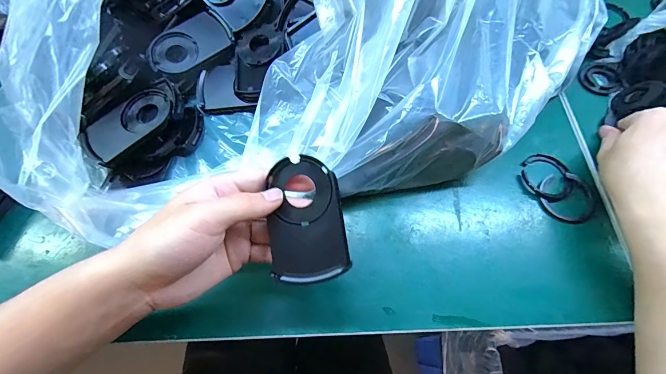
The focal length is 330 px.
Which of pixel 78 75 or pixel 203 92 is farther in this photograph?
pixel 203 92

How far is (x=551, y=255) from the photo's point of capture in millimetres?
308

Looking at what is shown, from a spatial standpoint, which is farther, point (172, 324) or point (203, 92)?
point (203, 92)

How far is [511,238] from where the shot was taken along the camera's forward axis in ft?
1.035

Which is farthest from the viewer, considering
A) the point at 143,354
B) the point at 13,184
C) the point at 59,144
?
the point at 143,354

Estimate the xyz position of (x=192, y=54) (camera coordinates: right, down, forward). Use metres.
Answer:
(-0.160, -0.151, 0.378)

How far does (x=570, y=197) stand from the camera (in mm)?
329

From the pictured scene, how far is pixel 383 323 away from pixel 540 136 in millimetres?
263

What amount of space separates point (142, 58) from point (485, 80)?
352mm

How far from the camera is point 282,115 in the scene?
0.998 ft

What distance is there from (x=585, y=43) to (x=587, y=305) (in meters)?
0.277

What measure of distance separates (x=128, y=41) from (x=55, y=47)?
0.063 meters

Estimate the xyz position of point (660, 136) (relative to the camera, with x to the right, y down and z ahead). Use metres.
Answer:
(0.268, -0.041, 0.272)

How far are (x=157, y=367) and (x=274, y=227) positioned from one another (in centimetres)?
121.7

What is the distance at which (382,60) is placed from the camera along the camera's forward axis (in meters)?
0.290

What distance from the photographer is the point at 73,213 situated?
293 mm

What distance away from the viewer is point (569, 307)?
287 millimetres

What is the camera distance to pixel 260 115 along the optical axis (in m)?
0.302

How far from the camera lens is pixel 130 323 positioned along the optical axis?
232mm

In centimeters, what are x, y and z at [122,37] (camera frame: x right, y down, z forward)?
(-22.2, -15.8, 35.1)

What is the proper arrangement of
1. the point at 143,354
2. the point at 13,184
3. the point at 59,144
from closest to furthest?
1. the point at 13,184
2. the point at 59,144
3. the point at 143,354

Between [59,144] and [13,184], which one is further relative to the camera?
[59,144]

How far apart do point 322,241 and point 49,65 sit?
1.026 feet
